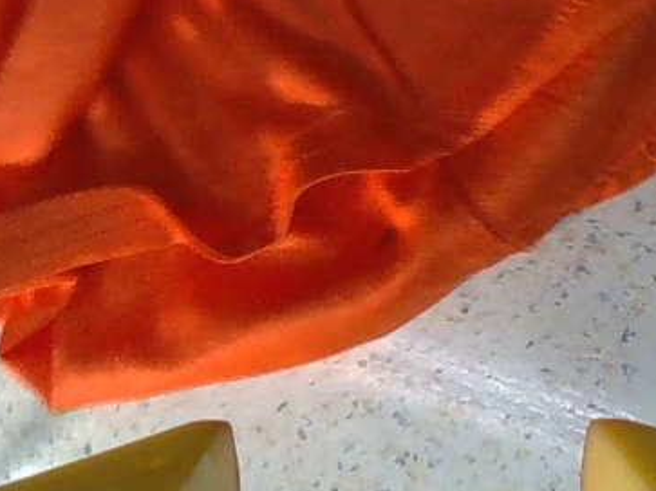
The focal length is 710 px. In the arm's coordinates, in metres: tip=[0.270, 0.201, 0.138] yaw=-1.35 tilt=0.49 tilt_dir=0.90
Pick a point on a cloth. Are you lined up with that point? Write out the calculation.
Cloth: pixel (284, 35)
Going straight down, the gripper lands at: (538, 276)
Offset right in the picture ≈ -0.075 m
Offset up in the picture ≈ 0.072 m
Picture right, in the arm's axes = (cos(yaw), sin(yaw)) = (cos(-1.35), sin(-1.35)) = (0.219, -0.976)
Picture up, in the arm's axes = (-sin(yaw), cos(yaw)) = (0.976, 0.219)
Move = offset right · picture right + offset up · picture up = -0.075 · (0.219, -0.976) + 0.072 · (0.976, 0.219) = (0.054, 0.089) m
Goal = tip + move = (0.270, 0.201) + (0.054, 0.089) = (0.324, 0.290) m
Distance to move = √(0.054² + 0.089²) = 0.104 m
Lined up (within 0.02 m)? 0.104 ≥ 0.02, so no
